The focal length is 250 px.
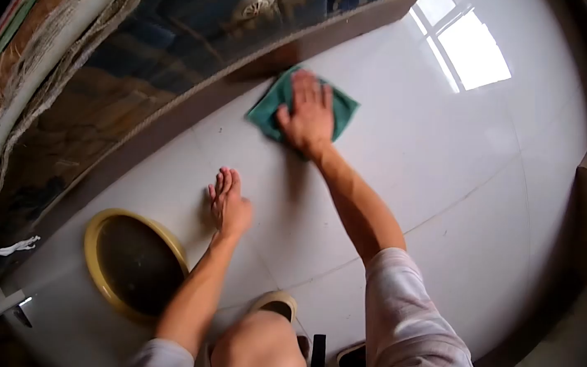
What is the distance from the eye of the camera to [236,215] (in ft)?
1.559

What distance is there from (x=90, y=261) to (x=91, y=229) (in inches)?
4.12

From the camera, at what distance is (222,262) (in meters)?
0.406

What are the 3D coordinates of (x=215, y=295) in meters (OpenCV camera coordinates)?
(-0.118, 0.179, 0.361)

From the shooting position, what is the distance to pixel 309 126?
496 millimetres

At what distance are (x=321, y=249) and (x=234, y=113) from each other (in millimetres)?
372

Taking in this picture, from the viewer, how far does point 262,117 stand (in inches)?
20.86

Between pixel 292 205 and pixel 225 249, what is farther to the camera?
pixel 292 205

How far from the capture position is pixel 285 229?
22.84 inches

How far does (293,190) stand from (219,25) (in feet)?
1.388

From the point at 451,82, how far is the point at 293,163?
9.359 feet

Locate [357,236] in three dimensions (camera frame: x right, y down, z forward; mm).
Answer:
(102, 82, 385)

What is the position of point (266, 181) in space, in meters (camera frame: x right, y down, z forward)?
(-0.060, -0.004, 0.561)

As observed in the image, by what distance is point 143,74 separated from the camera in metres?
0.180

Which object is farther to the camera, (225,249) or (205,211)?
(205,211)

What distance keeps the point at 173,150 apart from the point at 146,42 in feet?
1.509

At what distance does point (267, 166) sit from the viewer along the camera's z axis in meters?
0.552

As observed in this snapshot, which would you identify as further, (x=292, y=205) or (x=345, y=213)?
(x=292, y=205)

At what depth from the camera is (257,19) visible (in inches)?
7.47

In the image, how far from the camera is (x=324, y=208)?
570mm

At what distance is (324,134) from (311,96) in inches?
3.38
